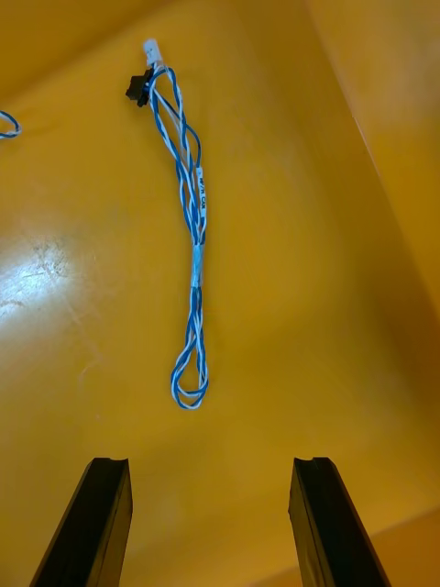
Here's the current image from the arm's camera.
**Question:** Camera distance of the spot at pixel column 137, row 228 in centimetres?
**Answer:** 16.2 cm

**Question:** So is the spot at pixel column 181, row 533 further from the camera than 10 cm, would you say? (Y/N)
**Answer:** Y

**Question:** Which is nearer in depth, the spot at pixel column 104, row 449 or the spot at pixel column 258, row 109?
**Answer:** The spot at pixel column 258, row 109

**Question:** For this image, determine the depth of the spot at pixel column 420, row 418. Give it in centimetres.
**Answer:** 17.6 cm

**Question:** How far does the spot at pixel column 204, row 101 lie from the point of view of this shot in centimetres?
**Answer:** 15.3 cm

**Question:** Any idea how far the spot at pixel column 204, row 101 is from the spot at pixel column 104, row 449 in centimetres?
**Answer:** 17.0 cm

